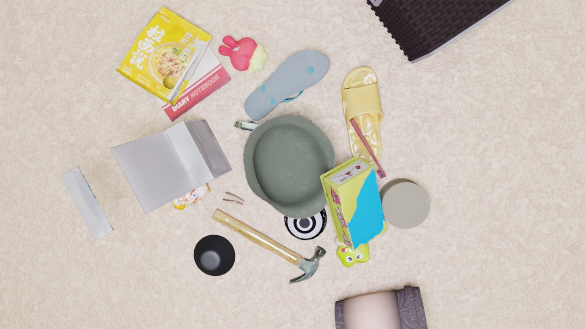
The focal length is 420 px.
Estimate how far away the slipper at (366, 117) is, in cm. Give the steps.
Edge pixels: (357, 67), (371, 162)
Actual size across the view: about 25.5 cm
Apparent size = sqrt((371 - 357)^2 + (162 - 67)^2) = 96 px
Depth = focal length * actual size / apparent size = 420 * 25.5 / 96 = 111.6 cm
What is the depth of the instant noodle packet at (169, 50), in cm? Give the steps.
Edge pixels: (187, 20), (144, 88)
Actual size across the view: about 21.7 cm
Apparent size = sqrt((187 - 144)^2 + (88 - 20)^2) = 80 px
Depth = focal length * actual size / apparent size = 420 * 21.7 / 80 = 113.9 cm
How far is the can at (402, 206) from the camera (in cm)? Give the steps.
Edge pixels: (404, 178), (404, 228)
Actual size across the view: about 13.5 cm
Apparent size = 228 - 178 = 50 px
Depth = focal length * actual size / apparent size = 420 * 13.5 / 50 = 113.4 cm
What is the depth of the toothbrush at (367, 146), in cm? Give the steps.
Edge pixels: (350, 118), (383, 177)
Actual size across the view: about 17.7 cm
Apparent size = sqrt((383 - 350)^2 + (177 - 118)^2) = 68 px
Depth = focal length * actual size / apparent size = 420 * 17.7 / 68 = 109.3 cm
